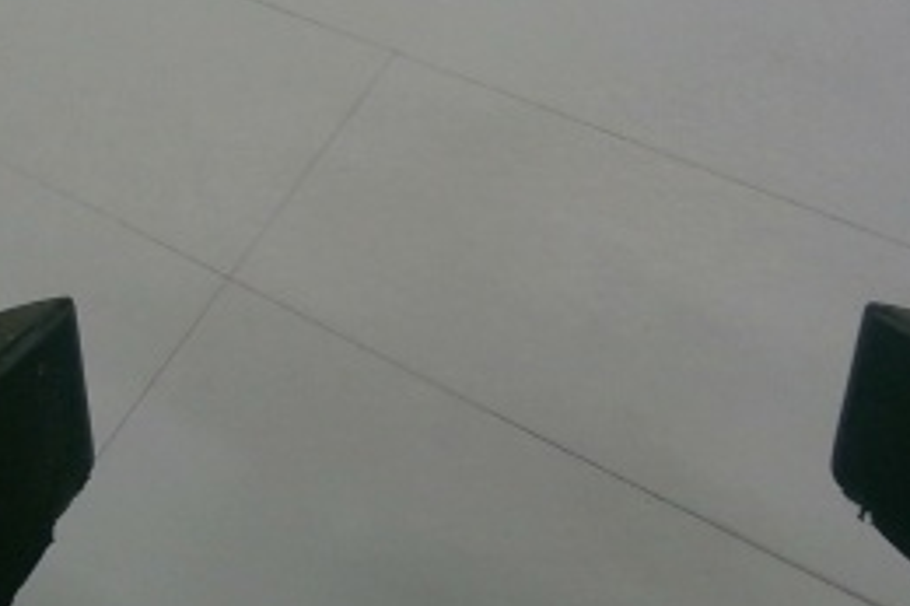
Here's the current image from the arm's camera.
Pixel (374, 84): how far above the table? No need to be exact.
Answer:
~0 inches.
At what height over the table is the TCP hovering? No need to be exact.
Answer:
~3 inches.
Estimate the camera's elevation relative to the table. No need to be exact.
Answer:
~7 inches.
